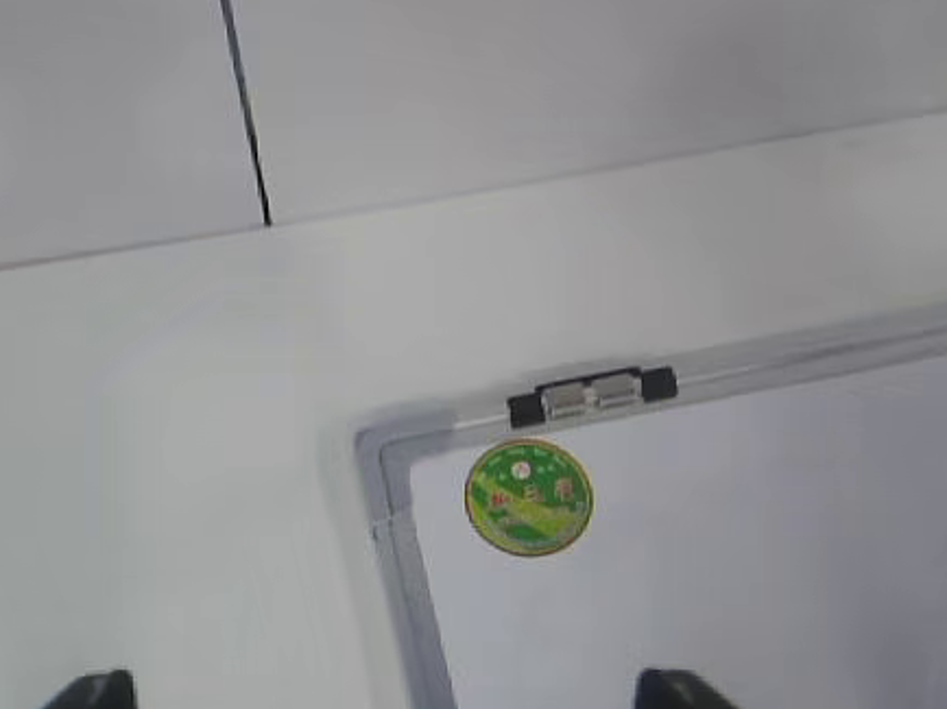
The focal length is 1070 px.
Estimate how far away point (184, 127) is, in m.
0.448
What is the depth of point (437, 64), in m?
0.441
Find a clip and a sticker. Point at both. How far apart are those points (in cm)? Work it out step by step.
Clip: pixel (594, 393), depth ≈ 46.8 cm
Sticker: pixel (529, 494), depth ≈ 45.4 cm
Offset across the image ≈ 5.3 cm
Depth offset = 46.8 - 45.4 = 1.4 cm
Distance = √(offset across the image² + depth offset²) = √(5.3² + 1.4²) = 5.5 cm
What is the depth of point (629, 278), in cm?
50.3
